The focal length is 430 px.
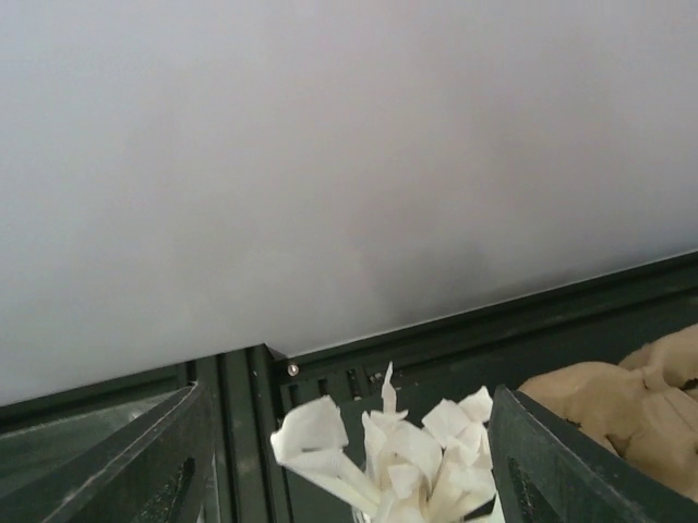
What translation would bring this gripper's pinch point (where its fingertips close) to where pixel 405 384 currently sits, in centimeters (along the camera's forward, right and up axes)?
(32.3, 5.2, -8.4)

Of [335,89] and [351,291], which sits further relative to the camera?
[351,291]

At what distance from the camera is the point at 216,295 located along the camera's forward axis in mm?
334

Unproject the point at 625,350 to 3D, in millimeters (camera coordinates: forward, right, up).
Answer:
(424, 274, -86)

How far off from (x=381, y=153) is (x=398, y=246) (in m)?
0.107

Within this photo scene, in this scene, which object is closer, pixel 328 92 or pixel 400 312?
pixel 328 92

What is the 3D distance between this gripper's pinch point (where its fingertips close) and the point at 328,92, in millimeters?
157

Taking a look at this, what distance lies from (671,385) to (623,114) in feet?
0.686

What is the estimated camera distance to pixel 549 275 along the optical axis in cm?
45.8

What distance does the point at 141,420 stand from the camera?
7.5 centimetres

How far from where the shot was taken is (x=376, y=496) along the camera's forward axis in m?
0.159

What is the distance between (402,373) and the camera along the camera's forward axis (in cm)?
42.8

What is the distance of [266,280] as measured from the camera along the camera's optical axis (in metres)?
0.332

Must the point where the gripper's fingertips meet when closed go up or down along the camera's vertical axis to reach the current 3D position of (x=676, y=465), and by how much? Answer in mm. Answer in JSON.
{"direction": "down", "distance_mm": 94}

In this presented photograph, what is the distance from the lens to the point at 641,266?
19.63 inches

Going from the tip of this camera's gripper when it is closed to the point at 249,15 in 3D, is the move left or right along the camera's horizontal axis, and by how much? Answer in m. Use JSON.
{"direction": "left", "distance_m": 0.040}

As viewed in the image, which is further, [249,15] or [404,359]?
[404,359]

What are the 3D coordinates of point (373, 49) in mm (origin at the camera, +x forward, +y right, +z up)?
(189, 10, 95)

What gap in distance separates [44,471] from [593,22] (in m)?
0.529

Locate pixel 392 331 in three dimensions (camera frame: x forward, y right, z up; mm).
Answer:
(478, 46, -75)

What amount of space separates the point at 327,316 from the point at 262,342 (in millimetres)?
74

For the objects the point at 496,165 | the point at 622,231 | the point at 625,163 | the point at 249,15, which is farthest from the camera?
the point at 622,231

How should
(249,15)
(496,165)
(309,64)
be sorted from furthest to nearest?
(496,165) → (309,64) → (249,15)

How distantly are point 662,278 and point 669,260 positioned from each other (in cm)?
3.1

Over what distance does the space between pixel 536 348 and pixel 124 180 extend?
1.294ft

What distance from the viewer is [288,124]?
21.3 cm

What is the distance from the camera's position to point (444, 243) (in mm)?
348
